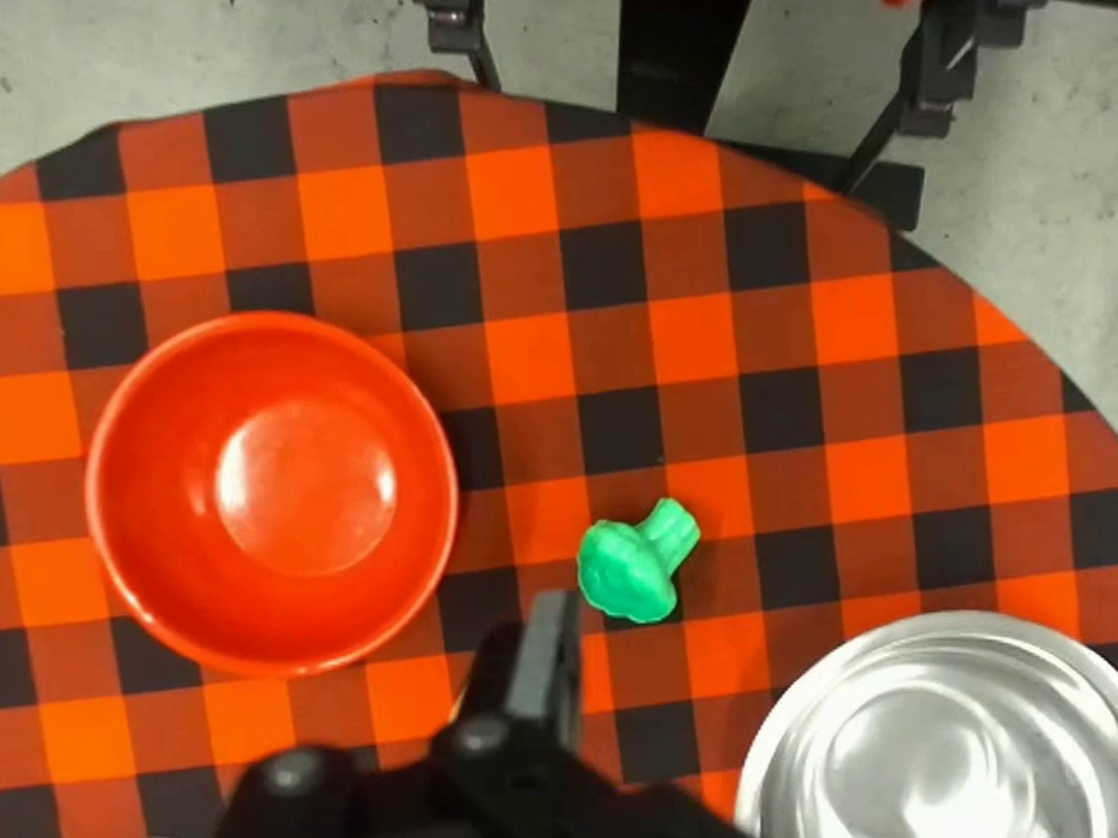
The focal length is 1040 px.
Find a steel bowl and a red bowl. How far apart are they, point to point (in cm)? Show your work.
Steel bowl: pixel (807, 725), depth ≈ 47.6 cm
Red bowl: pixel (161, 489), depth ≈ 48.4 cm
Gap across the image ≈ 31.8 cm
Depth gap = 48.4 - 47.6 = 0.8 cm
Straight-line distance = √(gap across the image² + depth gap²) = √(31.8² + 0.8²) = 31.8 cm
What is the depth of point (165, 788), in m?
0.522
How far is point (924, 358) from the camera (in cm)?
51.7
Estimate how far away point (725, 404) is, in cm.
51.4
